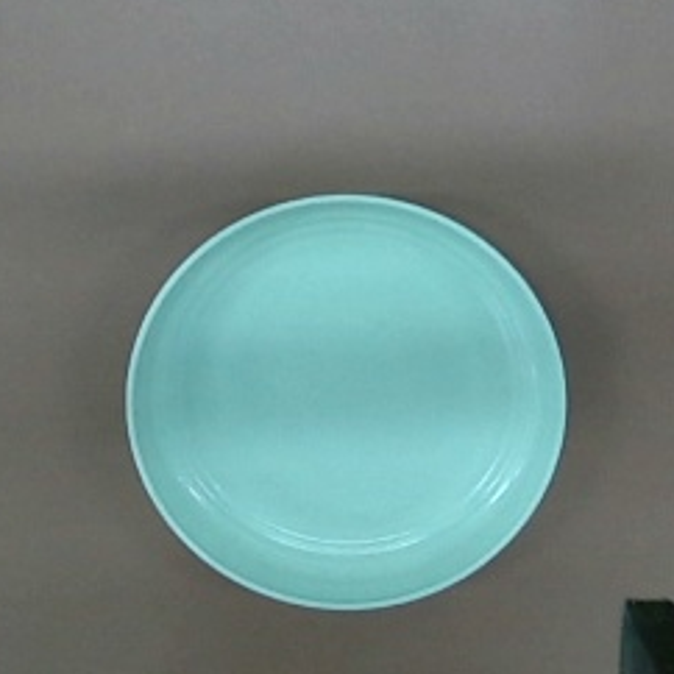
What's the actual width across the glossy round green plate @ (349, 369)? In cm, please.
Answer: 19.5 cm
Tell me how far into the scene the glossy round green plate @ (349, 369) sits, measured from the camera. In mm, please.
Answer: 502 mm
